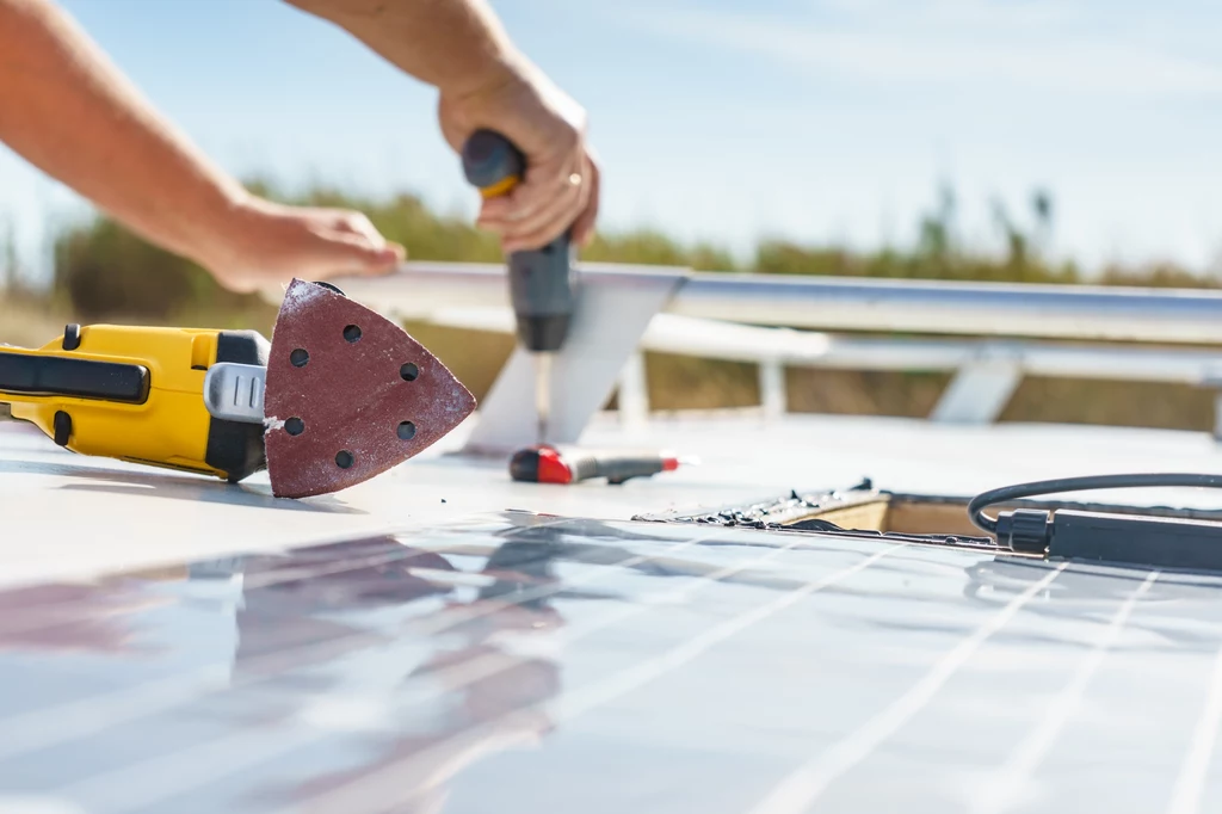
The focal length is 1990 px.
Width across the screwdriver at column 528, row 266, please. A rough figure will do. Answer in a sentence.
It measures about 0.04 m.

How wide is the brown sandpaper, so I know how far to open the claw? A rough figure will do. Tell me briefly.
Roughly 0.09 m.

the white metal bracket at column 574, row 362, width
A rough figure will do. Answer in a sentence.
I'd put it at 0.06 m.

What's the z-distance of the black rubber grip at column 612, row 464 from the camera? A rough figure will do. Answer in a sentence.
The camera is 1.05 m from the black rubber grip at column 612, row 464.

